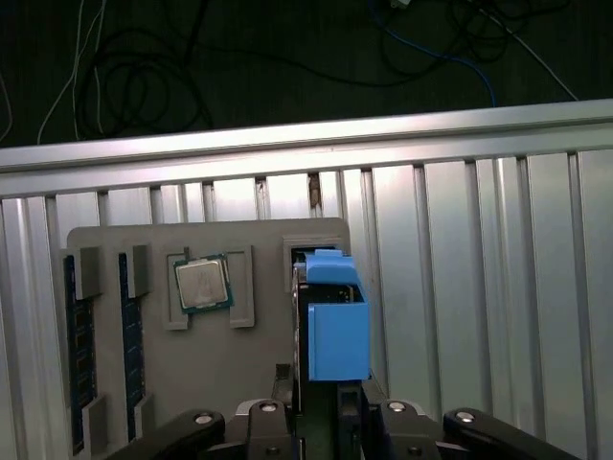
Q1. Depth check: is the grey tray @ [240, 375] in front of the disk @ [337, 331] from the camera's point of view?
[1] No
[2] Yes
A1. [1] No

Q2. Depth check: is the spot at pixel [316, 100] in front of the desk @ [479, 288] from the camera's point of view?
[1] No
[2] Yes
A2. [1] No

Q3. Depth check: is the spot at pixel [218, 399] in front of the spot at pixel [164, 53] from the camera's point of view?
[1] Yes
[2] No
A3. [1] Yes

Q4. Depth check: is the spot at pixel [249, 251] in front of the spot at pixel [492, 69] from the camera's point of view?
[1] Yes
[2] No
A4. [1] Yes

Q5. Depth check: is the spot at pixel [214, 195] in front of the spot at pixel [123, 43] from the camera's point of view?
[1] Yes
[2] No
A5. [1] Yes

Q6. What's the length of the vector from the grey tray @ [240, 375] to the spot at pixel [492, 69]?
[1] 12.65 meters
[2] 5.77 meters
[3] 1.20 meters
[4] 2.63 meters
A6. [3] 1.20 meters

